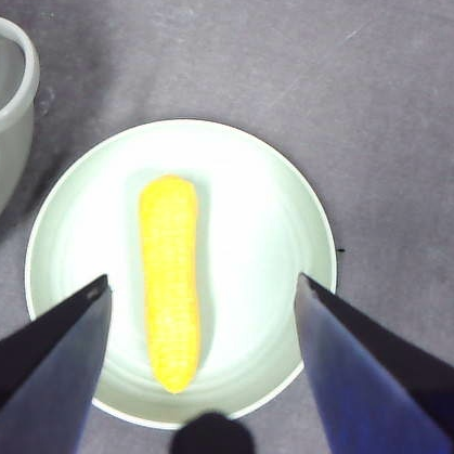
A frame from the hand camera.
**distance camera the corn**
29.9 centimeters

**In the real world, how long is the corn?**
13.5 centimeters

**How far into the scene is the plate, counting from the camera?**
34.5 centimeters

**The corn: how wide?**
3.2 centimeters

